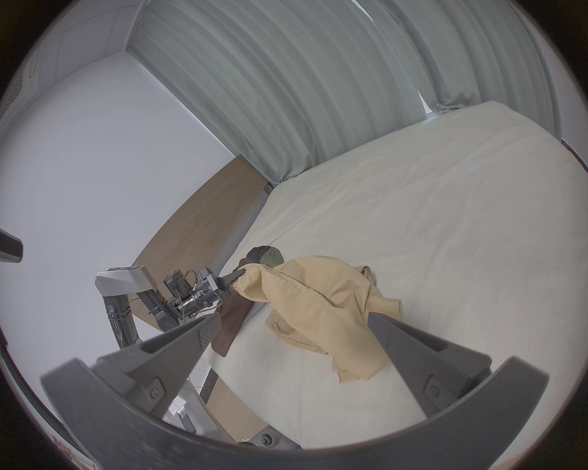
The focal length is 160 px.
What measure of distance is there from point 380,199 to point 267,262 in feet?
1.685

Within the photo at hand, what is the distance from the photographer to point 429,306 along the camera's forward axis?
239mm

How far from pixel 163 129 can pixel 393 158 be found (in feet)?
5.419

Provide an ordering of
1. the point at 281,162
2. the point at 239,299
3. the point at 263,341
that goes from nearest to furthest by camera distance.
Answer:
the point at 263,341, the point at 239,299, the point at 281,162

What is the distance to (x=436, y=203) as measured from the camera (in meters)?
0.362

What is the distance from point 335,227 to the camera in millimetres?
593

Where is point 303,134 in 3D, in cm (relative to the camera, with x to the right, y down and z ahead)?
(7.4, -77.6, 110.2)

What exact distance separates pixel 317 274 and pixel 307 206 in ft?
1.774

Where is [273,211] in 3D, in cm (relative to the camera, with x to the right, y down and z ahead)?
(-14.7, -16.7, 111.9)

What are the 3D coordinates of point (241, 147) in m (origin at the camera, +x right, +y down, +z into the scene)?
(-0.481, -0.813, 1.309)

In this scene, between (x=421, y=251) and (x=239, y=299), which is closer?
(x=421, y=251)

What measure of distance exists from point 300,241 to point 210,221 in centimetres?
74.7

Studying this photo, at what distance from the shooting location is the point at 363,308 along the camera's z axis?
29.4 cm

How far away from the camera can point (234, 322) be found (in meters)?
0.555

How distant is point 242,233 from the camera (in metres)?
1.228

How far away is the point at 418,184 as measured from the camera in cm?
45.0

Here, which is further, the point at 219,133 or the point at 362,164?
the point at 219,133

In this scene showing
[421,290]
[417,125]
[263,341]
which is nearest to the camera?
[421,290]

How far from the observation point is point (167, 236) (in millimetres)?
836

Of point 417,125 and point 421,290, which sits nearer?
point 421,290

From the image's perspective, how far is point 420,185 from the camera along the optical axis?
440mm

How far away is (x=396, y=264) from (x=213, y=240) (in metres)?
1.075

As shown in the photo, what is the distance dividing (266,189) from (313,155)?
22.46 inches
